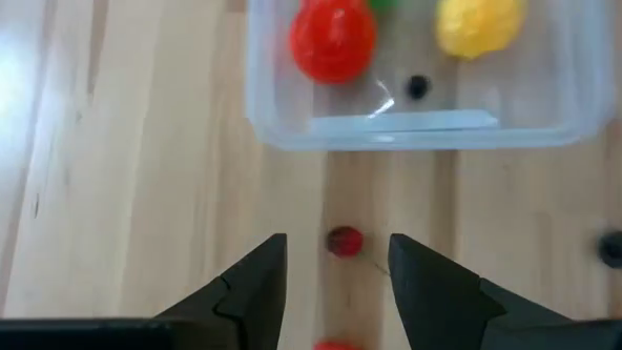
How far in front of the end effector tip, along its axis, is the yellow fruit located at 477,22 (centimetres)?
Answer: Something like 12.7 centimetres.
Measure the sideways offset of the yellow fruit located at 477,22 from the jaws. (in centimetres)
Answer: Estimate: 8.7 centimetres to the right.
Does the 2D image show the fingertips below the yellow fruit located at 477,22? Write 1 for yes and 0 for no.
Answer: 1.
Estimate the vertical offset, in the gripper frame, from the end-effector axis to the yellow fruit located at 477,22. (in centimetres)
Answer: Move the gripper 8.2 centimetres up.
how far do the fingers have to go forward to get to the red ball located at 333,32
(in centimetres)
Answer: 12.5 centimetres more.
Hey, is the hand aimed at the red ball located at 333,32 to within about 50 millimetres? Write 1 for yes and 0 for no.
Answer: 0
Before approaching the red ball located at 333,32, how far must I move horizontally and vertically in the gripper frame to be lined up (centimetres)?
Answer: Go 0.1 centimetres to the right and 7.6 centimetres up.
